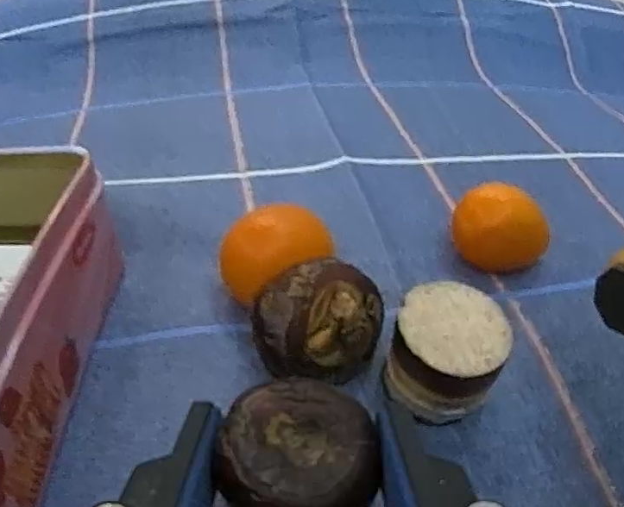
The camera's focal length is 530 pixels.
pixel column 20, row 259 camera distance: 19.0 cm
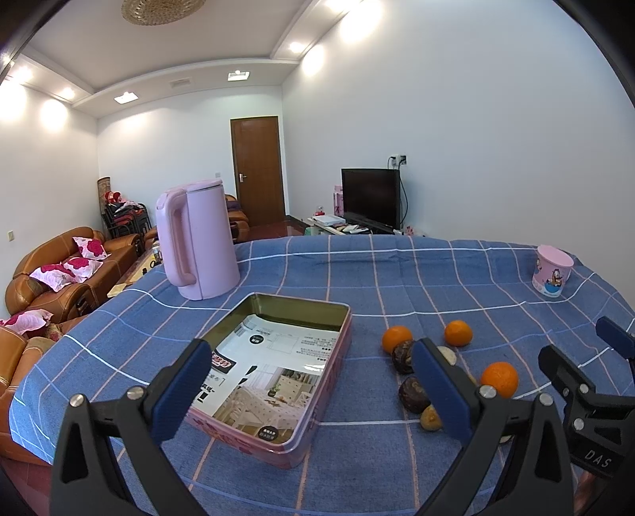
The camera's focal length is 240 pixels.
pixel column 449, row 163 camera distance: 122.2 cm
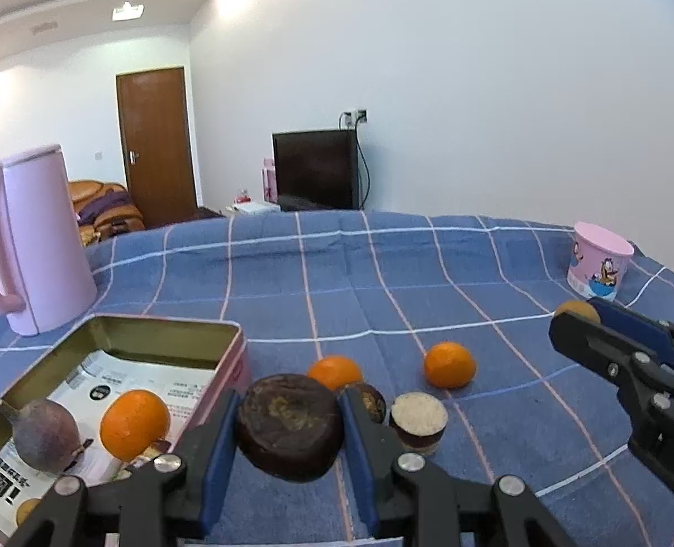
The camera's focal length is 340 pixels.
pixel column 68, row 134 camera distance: 281.9 cm
